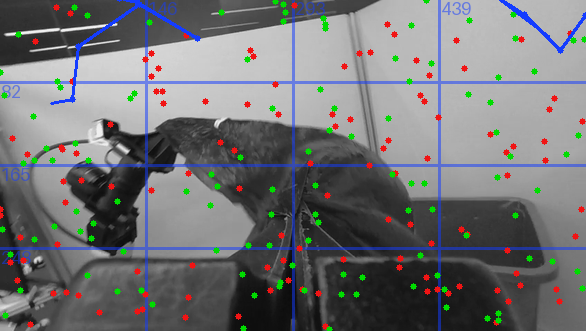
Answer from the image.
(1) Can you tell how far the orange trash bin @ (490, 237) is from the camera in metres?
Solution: 0.738 m
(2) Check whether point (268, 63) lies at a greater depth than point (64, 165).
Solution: yes
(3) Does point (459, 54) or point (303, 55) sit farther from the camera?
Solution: point (303, 55)
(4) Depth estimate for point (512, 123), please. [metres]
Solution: 0.678 m
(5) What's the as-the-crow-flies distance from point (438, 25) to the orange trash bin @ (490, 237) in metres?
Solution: 0.550 m
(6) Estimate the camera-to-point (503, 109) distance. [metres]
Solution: 0.683 m
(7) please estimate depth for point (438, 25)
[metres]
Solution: 0.744 m
